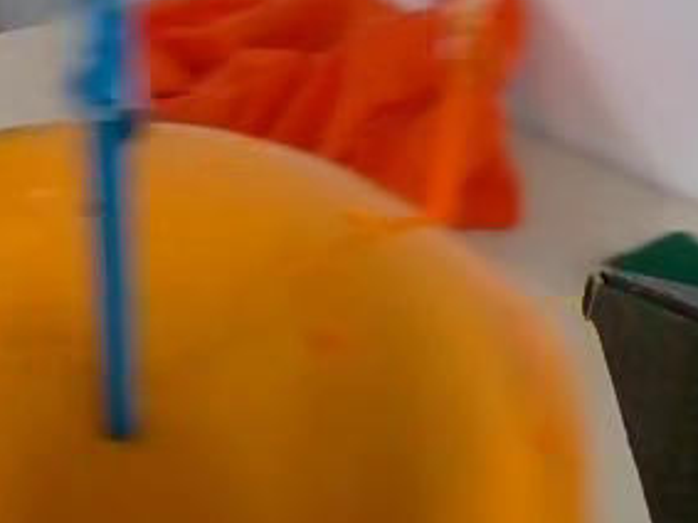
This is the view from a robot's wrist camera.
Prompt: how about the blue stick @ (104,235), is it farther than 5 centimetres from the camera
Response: Yes.

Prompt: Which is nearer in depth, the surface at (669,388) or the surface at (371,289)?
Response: surface at (669,388)

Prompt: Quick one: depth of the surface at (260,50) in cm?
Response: 54.5

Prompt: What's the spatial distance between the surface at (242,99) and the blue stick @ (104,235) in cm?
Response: 44.7

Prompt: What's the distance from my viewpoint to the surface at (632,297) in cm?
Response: 10.1

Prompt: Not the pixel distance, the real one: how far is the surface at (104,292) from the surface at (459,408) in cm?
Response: 4.9

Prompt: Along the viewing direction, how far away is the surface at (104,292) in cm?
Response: 9.9

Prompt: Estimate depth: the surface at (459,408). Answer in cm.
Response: 12.5

